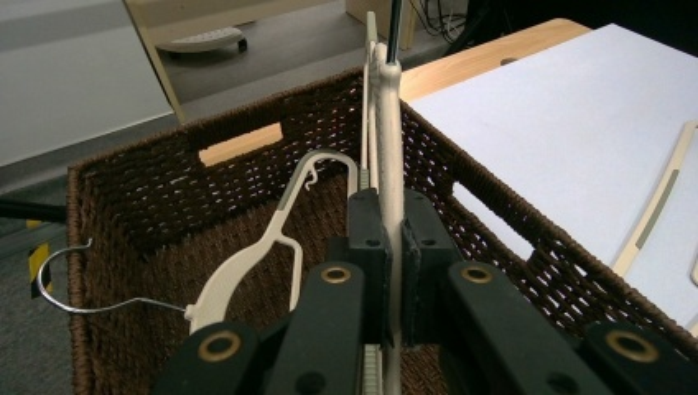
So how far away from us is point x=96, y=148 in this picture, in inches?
Close to 50.5 inches.
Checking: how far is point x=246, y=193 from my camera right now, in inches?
Looks like 14.3 inches.
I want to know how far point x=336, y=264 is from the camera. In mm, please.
It's about 75 millimeters away.
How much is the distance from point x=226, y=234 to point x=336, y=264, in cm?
My estimate is 30.2 centimeters.
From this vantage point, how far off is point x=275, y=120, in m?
Looks like 0.330 meters.
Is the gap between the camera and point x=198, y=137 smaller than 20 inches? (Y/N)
Y
